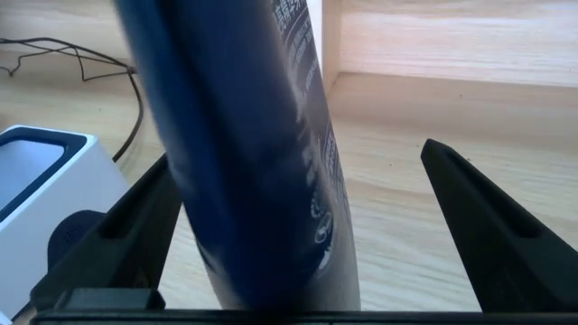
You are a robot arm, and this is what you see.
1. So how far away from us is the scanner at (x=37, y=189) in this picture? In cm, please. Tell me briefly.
I'd estimate 17.9 centimetres.
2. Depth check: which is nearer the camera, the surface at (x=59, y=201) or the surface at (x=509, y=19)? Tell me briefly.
It looks like the surface at (x=59, y=201) is nearer.
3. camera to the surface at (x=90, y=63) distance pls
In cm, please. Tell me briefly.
That's 54.2 centimetres.
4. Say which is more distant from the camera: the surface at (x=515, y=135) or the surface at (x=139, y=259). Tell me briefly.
The farther one is the surface at (x=515, y=135).
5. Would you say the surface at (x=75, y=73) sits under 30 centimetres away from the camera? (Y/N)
N
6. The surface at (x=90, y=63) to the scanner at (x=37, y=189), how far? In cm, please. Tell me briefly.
About 46.4 centimetres.
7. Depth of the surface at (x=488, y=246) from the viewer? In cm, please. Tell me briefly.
It's 8.2 centimetres away.
